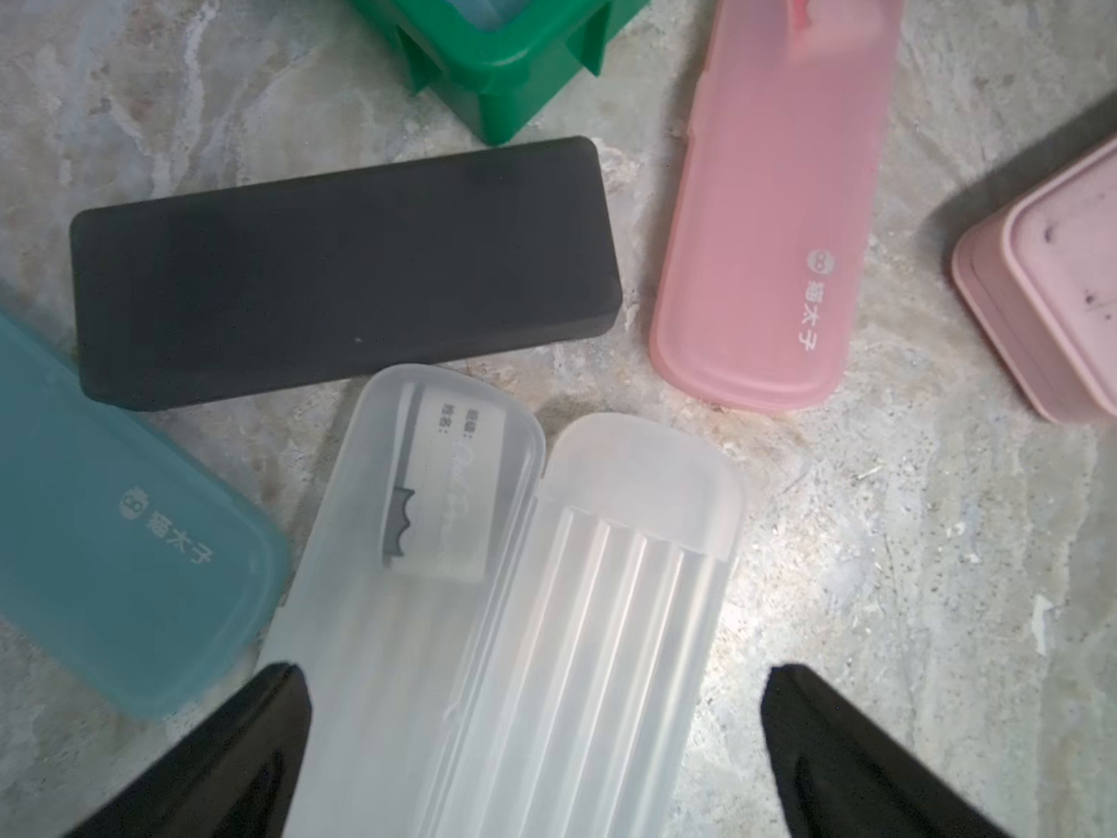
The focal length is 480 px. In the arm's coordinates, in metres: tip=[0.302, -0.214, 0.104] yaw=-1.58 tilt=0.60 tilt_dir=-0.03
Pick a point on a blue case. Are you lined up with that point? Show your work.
Blue case: pixel (21, 481)
Going straight down, the gripper lands at: (535, 581)
Error right in the image ~ -0.187 m
Error up in the image ~ 0.036 m
Image right, in the arm's axes = (cos(yaw), sin(yaw)) = (cos(-1.58), sin(-1.58)) = (-0.009, -1.000)
Image up, in the arm's axes = (-sin(yaw), cos(yaw)) = (1.000, -0.009)
Move = error right * image right + error up * image up = -0.187 * (-0.009, -1.000) + 0.036 * (1.000, -0.009) = (0.038, 0.187) m
New position = tip + move = (0.302, -0.214) + (0.038, 0.187) = (0.340, -0.027) m
Length of the move = sqrt(0.038**2 + 0.187**2) = 0.191 m
Lined up (within 0.02 m)? 0.191 >= 0.02, so no
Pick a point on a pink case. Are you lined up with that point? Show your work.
Pink case: pixel (752, 329)
Going straight down, the gripper lands at: (535, 581)
Error right in the image ~ 0.088 m
Error up in the image ~ 0.093 m
Image right, in the arm's axes = (cos(yaw), sin(yaw)) = (cos(-1.58), sin(-1.58)) = (-0.009, -1.000)
Image up, in the arm's axes = (-sin(yaw), cos(yaw)) = (1.000, -0.009)
Move = error right * image right + error up * image up = 0.088 * (-0.009, -1.000) + 0.093 * (1.000, -0.009) = (0.092, -0.089) m
New position = tip + move = (0.302, -0.214) + (0.092, -0.089) = (0.394, -0.303) m
Length of the move = sqrt(0.092**2 + (-0.089)**2) = 0.128 m
Lined up (within 0.02 m)? 0.128 >= 0.02, so no
